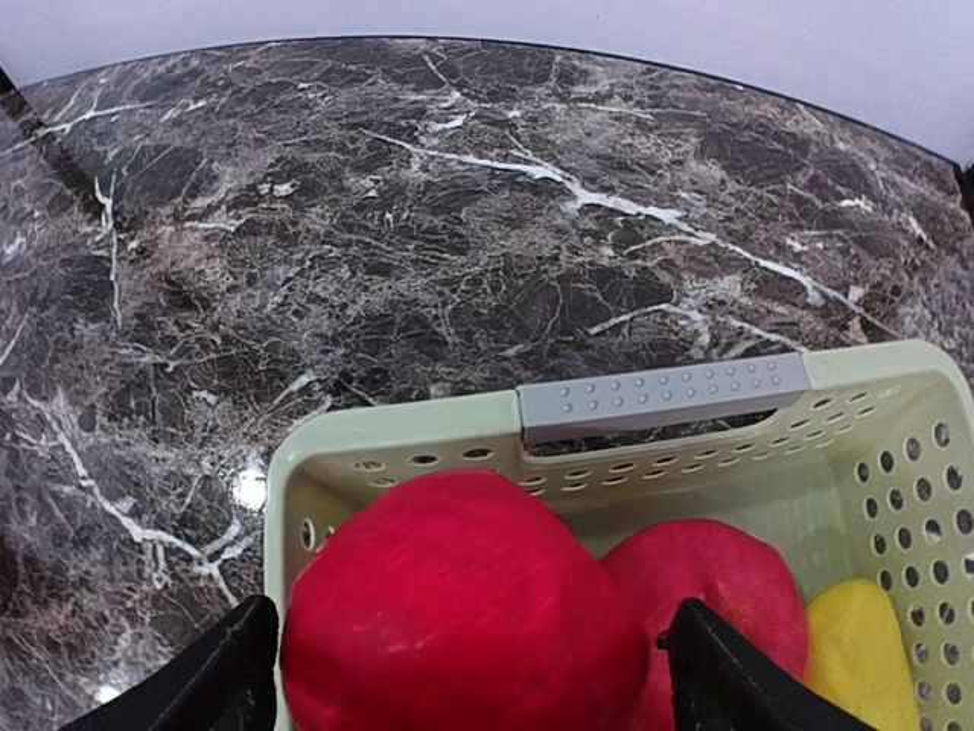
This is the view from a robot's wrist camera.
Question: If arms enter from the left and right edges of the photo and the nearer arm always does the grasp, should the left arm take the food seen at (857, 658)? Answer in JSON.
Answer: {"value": "no"}

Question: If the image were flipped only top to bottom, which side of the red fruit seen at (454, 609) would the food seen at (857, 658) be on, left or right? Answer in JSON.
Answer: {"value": "right"}

